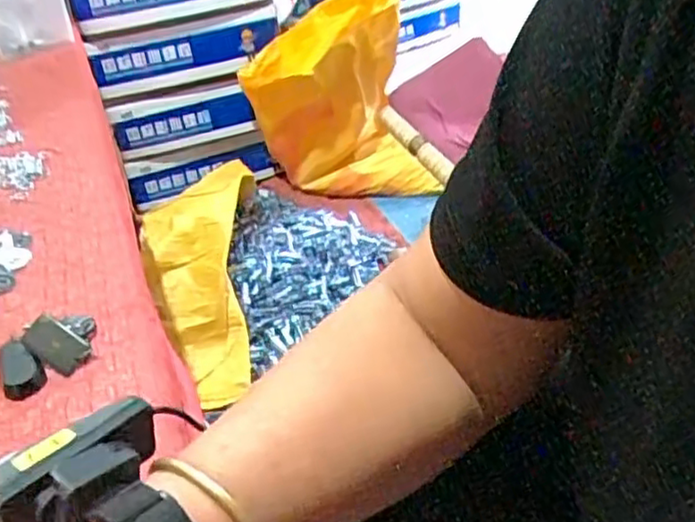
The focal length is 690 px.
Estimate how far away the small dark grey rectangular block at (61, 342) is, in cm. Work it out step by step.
Edge pixels: (26, 327), (81, 365)
Actual span ~ 4.9 cm
Apparent span = sqrt((81 - 26)**2 + (365 - 327)**2) = 67 px
Distance from the camera = focal length * actual span / apparent span = 690 * 4.9 / 67 = 50.5 cm
